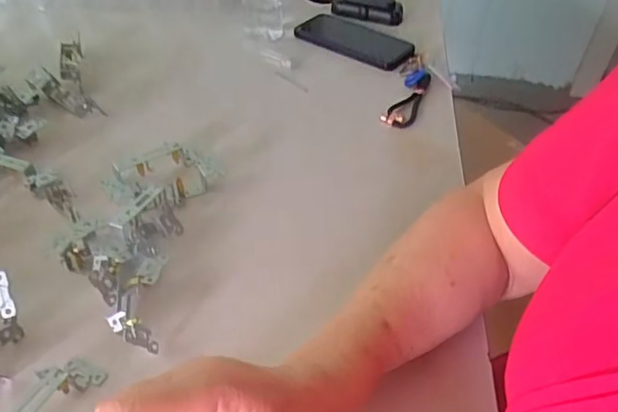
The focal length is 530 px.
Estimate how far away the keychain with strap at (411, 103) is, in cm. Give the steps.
Endpoints: (422, 58), (391, 127)
Real span ≈ 9.6 cm
Span in pixels = sqrt((422 - 391)^2 + (127 - 58)^2) = 76 px
Distance from the camera = focal length * real span / span in pixels = 530 * 9.6 / 76 = 66.9 cm
